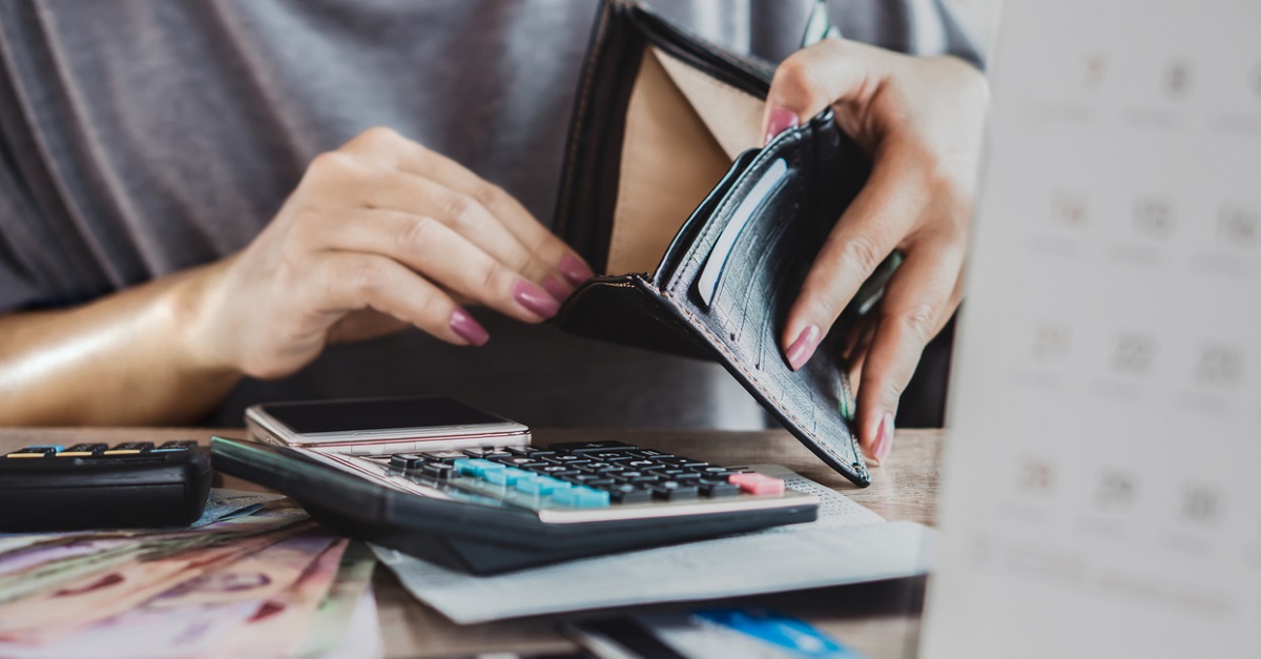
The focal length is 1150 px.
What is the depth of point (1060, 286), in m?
0.244
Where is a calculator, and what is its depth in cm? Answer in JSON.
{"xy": [518, 497], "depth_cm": 32.5}
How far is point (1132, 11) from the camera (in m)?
0.239
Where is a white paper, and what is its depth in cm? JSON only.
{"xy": [687, 565], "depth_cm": 31.8}
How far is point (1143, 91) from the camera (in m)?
0.239
